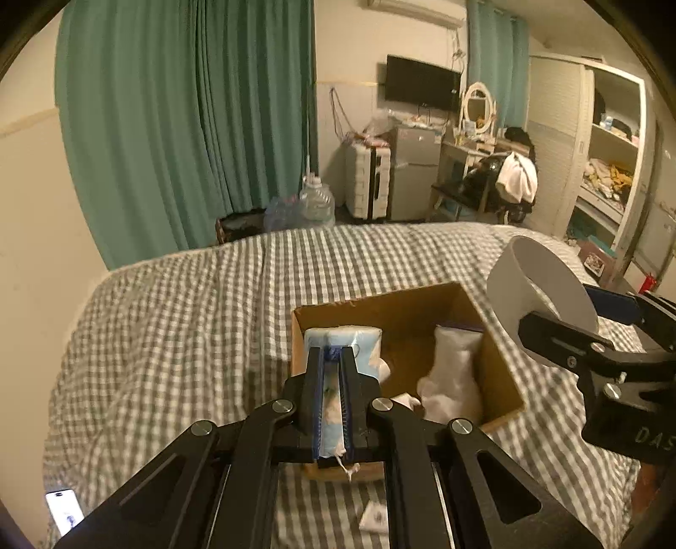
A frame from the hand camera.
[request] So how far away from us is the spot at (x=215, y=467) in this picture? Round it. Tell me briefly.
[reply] The spot at (x=215, y=467) lies at roughly 0.05 meters from the camera.
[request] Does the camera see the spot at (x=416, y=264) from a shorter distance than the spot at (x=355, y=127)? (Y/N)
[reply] Y
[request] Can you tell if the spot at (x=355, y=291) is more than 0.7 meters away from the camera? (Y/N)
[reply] N
